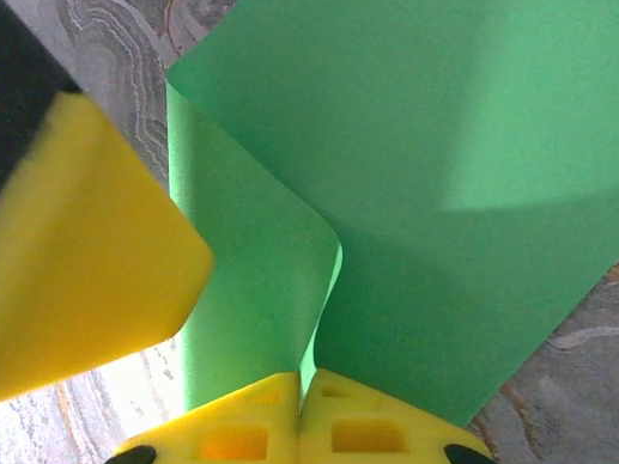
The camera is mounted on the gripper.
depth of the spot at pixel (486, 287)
0.087 m
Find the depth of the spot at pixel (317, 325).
0.098 m
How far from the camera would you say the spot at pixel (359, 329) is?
0.095 m
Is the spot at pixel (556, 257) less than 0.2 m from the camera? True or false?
true
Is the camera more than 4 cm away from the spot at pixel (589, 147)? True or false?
true
